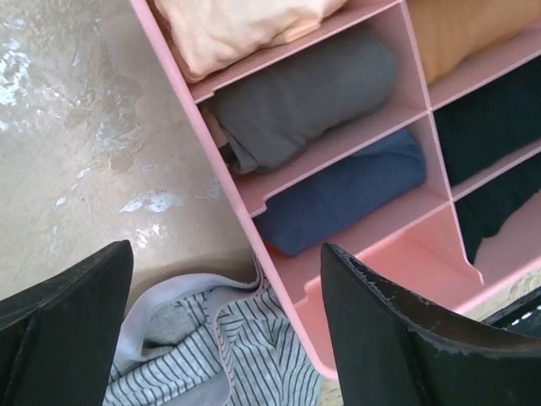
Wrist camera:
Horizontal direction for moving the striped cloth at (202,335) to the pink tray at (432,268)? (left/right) right
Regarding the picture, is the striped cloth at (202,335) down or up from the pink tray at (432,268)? down
